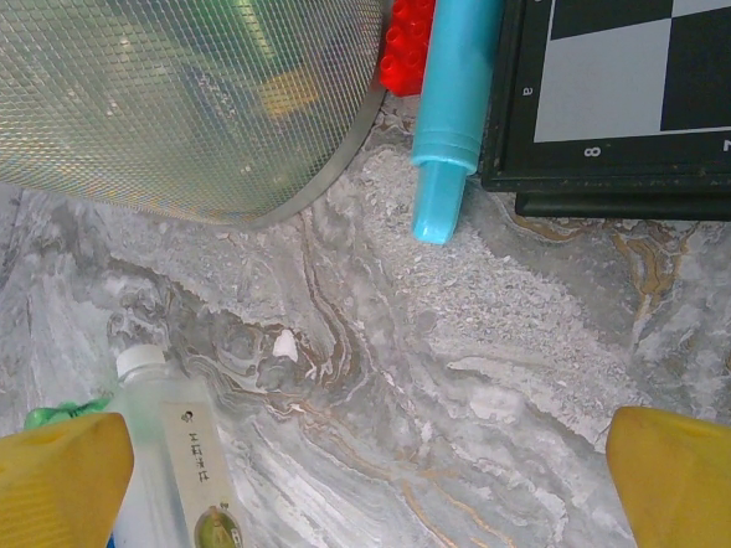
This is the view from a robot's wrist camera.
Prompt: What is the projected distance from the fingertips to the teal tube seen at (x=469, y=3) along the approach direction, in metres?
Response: 0.177 m or so.

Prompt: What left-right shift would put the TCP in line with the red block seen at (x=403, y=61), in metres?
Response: 0.020 m right, more or less.

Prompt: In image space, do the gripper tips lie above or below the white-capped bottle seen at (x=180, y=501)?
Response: The gripper tips appear above the white-capped bottle seen at (x=180, y=501) in the shot.

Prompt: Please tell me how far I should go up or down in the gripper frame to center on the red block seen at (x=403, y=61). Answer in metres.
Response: It's 0.054 m up in the gripper's frame.

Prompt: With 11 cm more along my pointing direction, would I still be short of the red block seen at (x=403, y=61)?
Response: yes

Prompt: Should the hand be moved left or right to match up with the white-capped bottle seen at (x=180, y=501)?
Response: My answer: left.

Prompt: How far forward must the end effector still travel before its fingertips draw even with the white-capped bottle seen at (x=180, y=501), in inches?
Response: 4.2 in or so.

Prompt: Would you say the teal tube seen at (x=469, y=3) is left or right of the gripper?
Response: Looks like right.

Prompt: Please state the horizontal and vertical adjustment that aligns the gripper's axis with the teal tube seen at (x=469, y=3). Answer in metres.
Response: Go 0.047 m right and 0.081 m up.

